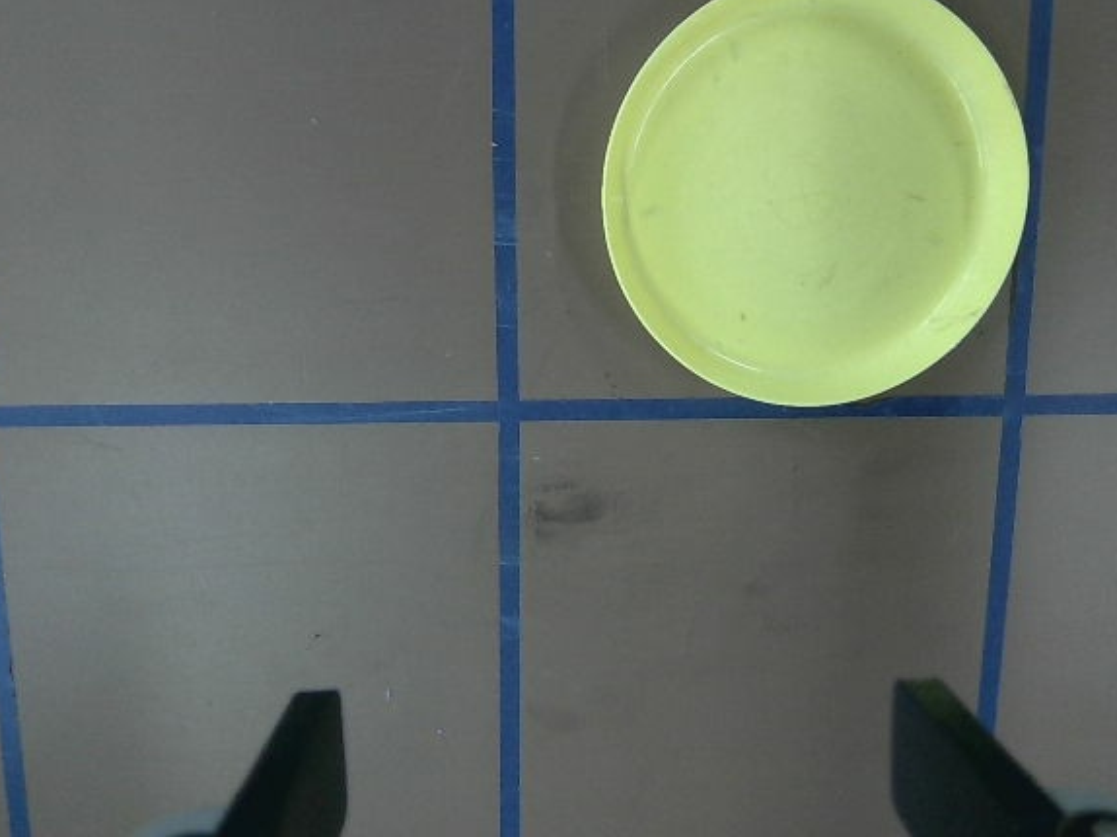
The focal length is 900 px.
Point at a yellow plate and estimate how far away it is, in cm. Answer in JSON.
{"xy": [818, 160], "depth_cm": 40.1}
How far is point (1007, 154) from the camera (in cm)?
39.3
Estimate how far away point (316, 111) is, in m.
0.40
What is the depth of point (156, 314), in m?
0.41
